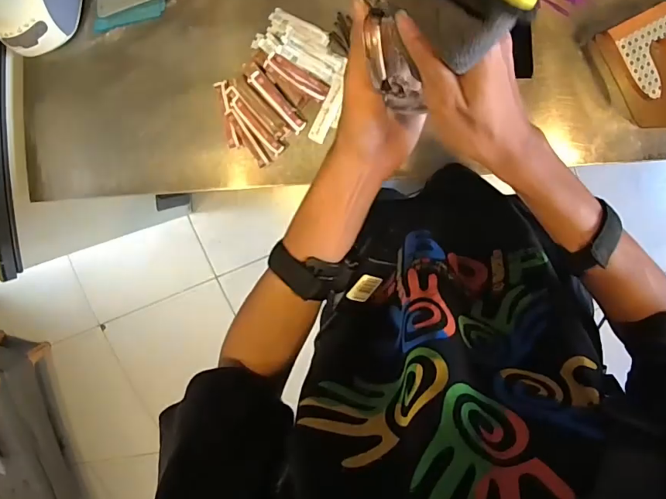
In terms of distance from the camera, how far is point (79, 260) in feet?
5.285

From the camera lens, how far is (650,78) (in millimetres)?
529

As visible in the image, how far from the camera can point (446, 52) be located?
0.227 metres

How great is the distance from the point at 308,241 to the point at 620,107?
0.528 m

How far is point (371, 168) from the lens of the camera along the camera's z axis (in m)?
0.336

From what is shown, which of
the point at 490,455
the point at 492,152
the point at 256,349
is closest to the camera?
the point at 490,455

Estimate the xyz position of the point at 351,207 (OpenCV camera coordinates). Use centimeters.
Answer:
(1.4, -3.2, 35.4)

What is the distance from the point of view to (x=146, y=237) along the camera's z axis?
5.164 ft

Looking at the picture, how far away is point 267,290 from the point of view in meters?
0.389

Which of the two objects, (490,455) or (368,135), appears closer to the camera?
(490,455)

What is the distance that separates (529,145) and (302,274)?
189 millimetres

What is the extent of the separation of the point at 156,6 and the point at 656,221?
1524mm

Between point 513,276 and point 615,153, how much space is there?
0.336 meters

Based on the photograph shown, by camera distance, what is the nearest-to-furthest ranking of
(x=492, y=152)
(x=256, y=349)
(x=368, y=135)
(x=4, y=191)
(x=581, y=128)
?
(x=492, y=152)
(x=368, y=135)
(x=256, y=349)
(x=581, y=128)
(x=4, y=191)

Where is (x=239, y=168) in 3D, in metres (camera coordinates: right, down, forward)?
(-0.137, -0.116, 0.677)

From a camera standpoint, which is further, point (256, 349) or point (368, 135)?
point (256, 349)

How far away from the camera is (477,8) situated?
0.218 m

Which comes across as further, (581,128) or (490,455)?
(581,128)

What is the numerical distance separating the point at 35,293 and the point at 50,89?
1306 millimetres

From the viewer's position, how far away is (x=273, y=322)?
39.1 centimetres

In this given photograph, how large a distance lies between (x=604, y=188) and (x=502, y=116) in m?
1.249

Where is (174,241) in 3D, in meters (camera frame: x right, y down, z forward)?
(-0.546, -0.019, 1.581)

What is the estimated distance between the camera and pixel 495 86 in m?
0.257
